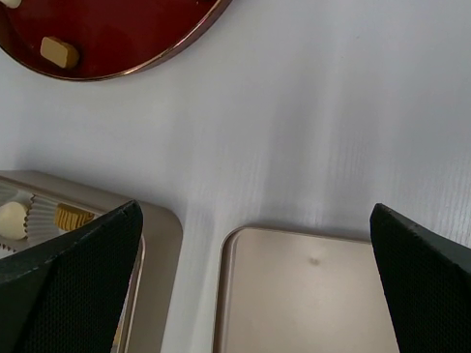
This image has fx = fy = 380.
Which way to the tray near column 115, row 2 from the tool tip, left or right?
Left.
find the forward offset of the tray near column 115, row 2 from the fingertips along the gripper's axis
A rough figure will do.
23 centimetres.
